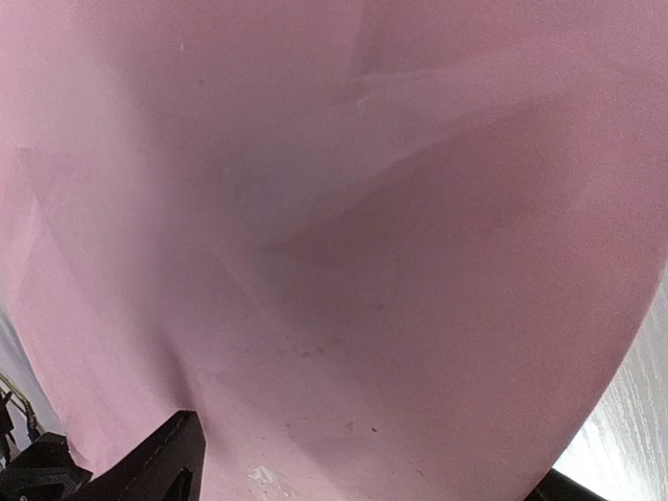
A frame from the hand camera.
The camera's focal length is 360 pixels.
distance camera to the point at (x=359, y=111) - 7.3 cm
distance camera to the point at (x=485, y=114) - 6.4 cm
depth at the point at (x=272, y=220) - 8.9 cm
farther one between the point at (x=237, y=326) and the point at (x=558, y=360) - The point at (x=237, y=326)
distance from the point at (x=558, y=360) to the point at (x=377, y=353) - 4.6 cm
